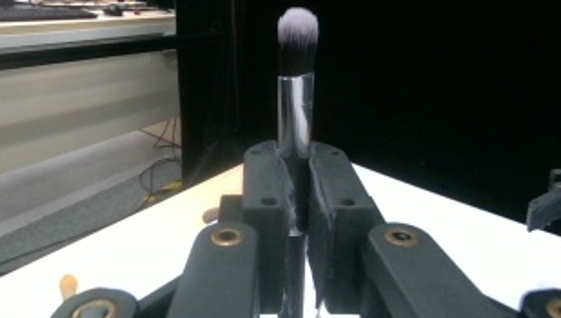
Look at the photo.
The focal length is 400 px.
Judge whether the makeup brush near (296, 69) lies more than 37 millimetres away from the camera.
yes
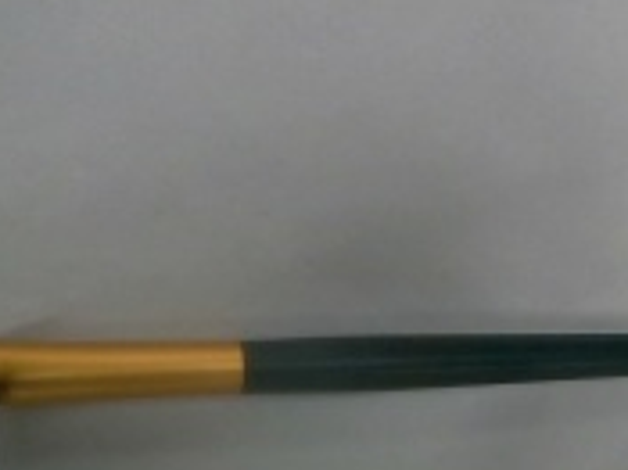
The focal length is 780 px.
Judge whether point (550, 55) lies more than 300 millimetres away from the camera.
no
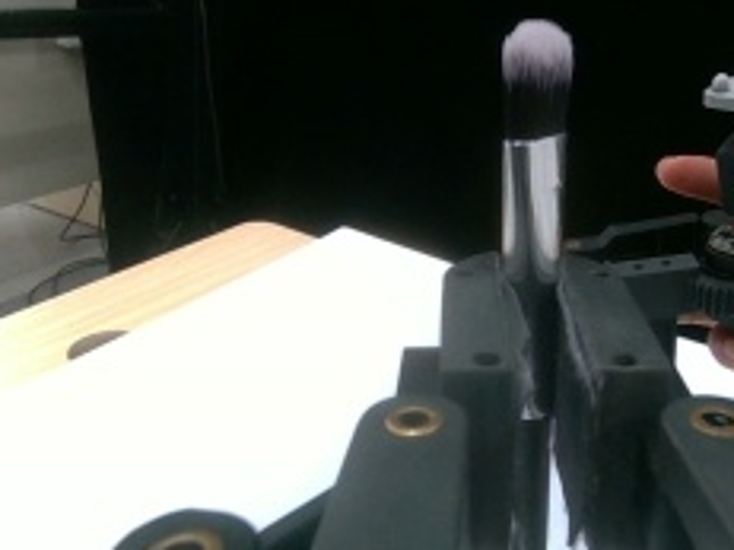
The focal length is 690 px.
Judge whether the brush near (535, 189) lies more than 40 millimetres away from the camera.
yes
